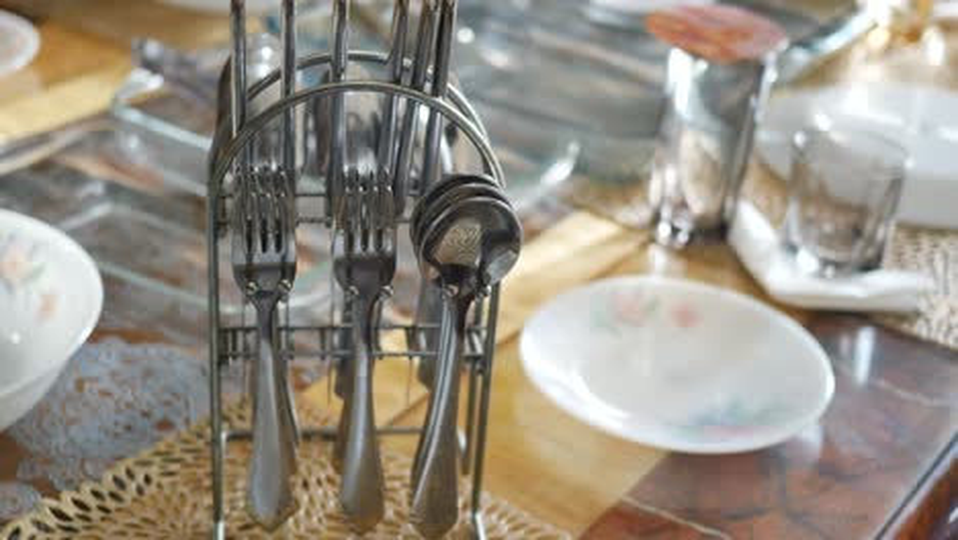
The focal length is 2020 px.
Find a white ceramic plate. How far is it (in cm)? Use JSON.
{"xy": [676, 367], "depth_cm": 126.4}
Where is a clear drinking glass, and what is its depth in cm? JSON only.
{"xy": [842, 199], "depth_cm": 137.3}
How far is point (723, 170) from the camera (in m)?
1.403
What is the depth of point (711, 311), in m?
1.302
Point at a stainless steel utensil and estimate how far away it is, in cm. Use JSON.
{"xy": [367, 293], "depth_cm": 100.4}
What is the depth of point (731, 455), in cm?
119.1
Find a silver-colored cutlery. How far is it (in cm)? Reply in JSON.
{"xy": [269, 373], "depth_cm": 101.1}
